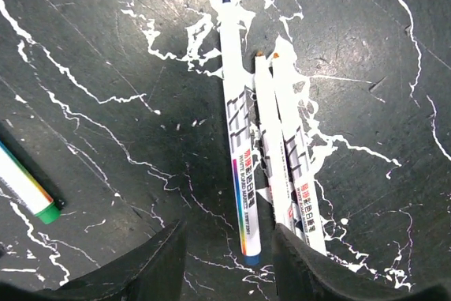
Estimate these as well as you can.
Relative to my fingers, the green cap at x=50, y=213 is on my left.
The distance between the lens and the green cap at x=50, y=213 is 14.8 centimetres.
